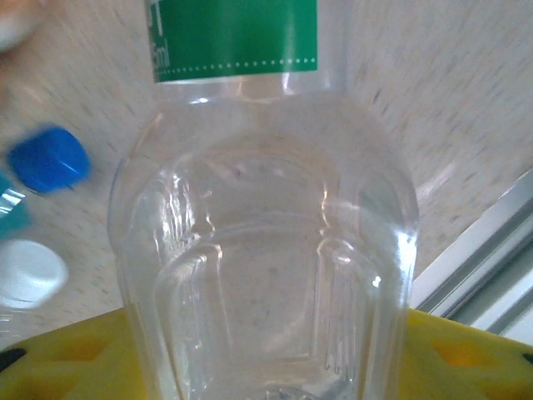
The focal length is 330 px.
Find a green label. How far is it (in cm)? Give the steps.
Position in the image: (201, 37)
Endpoints: (150, 40), (316, 38)
Apparent size = sqrt((316 - 150)^2 + (40 - 38)^2) = 166 px
Actual size: about 9.6 cm
Distance from the camera = focal length * actual size / apparent size = 330 * 9.6 / 166 = 19.1 cm
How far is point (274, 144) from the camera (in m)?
0.190
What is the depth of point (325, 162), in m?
0.190
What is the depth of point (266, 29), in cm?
18.3
